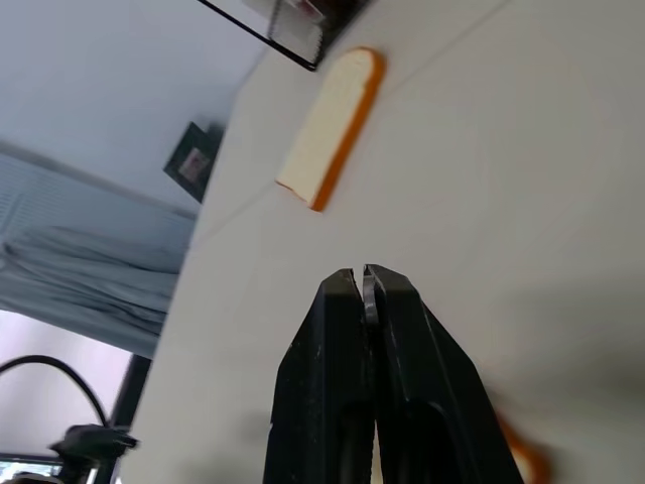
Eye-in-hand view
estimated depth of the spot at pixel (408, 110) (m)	0.261
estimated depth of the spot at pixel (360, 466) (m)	0.062
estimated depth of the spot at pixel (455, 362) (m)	0.066
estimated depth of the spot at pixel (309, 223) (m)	0.329
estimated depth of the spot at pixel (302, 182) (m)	0.340
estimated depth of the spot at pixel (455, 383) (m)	0.062
